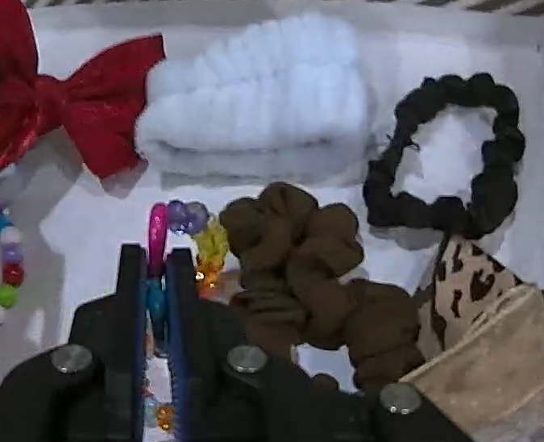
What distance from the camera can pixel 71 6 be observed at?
0.232 metres

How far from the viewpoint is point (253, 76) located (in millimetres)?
166

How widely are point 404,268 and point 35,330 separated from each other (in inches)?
5.30

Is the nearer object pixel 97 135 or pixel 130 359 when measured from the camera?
pixel 130 359

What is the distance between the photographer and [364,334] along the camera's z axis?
0.447 ft

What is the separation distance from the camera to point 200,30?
0.737 feet

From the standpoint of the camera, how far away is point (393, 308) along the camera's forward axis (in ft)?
0.455

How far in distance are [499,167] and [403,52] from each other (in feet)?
0.226

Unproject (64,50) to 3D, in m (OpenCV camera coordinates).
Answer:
(-0.111, -0.092, 0.238)

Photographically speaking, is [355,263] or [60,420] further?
[355,263]

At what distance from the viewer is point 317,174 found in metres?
0.176

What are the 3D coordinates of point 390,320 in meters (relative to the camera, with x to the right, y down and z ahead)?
(0.034, 0.029, 0.136)

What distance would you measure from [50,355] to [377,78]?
0.163 m

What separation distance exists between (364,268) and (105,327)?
0.095 metres

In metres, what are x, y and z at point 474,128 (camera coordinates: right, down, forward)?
(0.079, -0.031, 0.176)

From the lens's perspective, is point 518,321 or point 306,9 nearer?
point 518,321

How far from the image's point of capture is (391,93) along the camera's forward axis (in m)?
0.190

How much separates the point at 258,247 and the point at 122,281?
55mm

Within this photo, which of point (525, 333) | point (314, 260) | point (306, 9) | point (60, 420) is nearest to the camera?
point (60, 420)

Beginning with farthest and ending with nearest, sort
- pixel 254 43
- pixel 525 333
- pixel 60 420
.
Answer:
pixel 254 43 > pixel 525 333 > pixel 60 420

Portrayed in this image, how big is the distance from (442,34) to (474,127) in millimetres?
47

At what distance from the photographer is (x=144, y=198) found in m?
0.190

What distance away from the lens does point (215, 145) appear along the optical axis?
17.4 cm
